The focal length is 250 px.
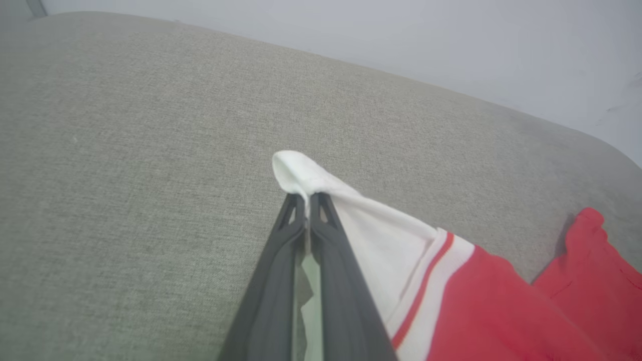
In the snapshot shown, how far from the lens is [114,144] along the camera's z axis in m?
0.180

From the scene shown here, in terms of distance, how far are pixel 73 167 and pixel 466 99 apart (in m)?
0.469

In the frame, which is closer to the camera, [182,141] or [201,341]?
[201,341]

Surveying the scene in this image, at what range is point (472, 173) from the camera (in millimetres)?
258

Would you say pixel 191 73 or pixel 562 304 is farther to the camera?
pixel 191 73

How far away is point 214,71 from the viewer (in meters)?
0.272

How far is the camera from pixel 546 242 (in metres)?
0.224

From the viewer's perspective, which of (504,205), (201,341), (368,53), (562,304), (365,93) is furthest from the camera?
(368,53)

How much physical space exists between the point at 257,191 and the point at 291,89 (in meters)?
0.148

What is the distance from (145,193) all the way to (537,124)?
1.750 feet

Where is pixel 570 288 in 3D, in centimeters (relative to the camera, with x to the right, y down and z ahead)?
(21.0, 9.8, 19.5)

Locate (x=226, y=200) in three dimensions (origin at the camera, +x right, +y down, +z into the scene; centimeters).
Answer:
(-6.5, 2.0, 17.4)

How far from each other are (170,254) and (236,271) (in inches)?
1.58

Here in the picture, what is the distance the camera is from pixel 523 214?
9.40 inches

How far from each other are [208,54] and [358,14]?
0.328 meters

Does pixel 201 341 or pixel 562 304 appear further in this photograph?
pixel 562 304

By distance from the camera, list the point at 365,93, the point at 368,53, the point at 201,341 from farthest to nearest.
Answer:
the point at 368,53, the point at 365,93, the point at 201,341

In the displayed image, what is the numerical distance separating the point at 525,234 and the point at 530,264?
0.031 meters

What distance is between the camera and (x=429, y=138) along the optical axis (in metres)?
0.280

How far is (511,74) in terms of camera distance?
1.839 feet

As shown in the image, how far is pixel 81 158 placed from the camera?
0.549 feet

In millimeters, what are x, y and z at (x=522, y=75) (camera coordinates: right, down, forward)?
(476, -227, 562)

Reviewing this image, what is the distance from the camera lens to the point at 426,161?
0.251m
